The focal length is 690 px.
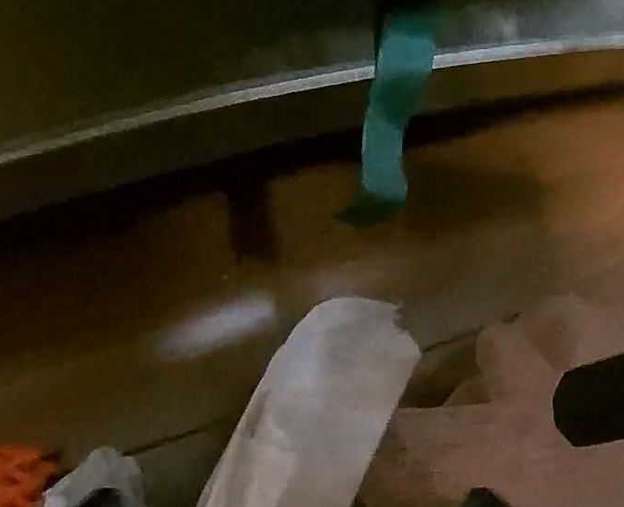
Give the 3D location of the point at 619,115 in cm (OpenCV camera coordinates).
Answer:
(16.5, -7.8, 34.6)

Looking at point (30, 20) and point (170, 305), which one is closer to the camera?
point (30, 20)

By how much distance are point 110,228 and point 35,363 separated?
58 millimetres

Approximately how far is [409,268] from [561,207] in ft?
0.291

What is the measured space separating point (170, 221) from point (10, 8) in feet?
0.398

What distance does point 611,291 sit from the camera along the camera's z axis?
30.4cm

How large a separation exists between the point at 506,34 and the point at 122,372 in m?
0.171

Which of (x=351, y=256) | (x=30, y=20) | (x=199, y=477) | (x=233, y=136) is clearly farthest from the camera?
(x=351, y=256)

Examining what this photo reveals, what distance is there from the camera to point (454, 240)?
0.956 feet

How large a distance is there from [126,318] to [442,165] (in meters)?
0.151

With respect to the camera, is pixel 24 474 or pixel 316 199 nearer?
pixel 24 474

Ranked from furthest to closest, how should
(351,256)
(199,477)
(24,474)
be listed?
1. (351,256)
2. (199,477)
3. (24,474)

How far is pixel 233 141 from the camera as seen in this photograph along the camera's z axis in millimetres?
178

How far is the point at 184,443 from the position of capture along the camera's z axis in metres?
0.236

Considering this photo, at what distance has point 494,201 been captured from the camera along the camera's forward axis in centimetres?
30.4

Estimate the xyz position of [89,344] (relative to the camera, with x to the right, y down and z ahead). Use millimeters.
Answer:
(-80, 32, 240)

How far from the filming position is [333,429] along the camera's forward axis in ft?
0.632

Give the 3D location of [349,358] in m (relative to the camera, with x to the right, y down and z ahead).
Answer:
(0.011, 0.030, 0.197)

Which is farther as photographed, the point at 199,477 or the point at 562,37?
the point at 199,477

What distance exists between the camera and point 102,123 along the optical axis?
5.98 inches

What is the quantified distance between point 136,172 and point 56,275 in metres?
0.094

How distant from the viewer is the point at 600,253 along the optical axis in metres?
0.310

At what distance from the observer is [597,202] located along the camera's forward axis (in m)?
0.320
